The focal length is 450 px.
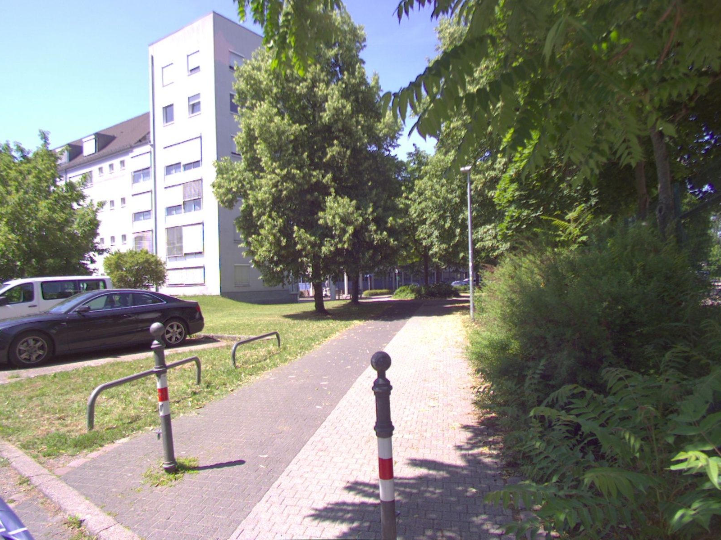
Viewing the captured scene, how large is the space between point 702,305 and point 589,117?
86.2 inches

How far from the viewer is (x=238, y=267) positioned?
106ft

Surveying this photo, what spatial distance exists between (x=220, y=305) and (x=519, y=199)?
20.4m

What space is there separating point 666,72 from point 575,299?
237 centimetres

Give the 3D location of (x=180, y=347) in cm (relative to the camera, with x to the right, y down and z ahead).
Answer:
(-413, 173, 1008)

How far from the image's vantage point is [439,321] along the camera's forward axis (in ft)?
49.6

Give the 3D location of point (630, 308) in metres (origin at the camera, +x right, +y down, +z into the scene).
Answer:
(2.00, 0.28, 3.44)

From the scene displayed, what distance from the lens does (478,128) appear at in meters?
2.32

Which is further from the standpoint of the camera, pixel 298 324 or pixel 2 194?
pixel 2 194

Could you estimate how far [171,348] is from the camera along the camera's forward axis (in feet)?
32.5

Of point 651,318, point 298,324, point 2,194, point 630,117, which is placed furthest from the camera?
point 2,194

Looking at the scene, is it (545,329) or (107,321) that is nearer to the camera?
(545,329)

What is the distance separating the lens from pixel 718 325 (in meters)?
3.27

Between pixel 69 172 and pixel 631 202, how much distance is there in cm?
4595

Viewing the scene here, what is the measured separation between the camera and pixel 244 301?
32.4 metres

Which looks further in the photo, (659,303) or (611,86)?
(659,303)

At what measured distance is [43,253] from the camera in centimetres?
2283

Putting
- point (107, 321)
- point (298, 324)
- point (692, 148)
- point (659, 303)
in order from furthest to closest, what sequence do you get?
point (298, 324) → point (692, 148) → point (107, 321) → point (659, 303)

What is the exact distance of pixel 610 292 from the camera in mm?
3503

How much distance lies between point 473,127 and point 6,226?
2312 centimetres

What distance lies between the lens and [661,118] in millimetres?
2081

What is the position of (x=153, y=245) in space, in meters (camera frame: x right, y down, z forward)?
(-16.31, -1.85, 34.57)

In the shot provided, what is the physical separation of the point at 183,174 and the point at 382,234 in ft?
72.8
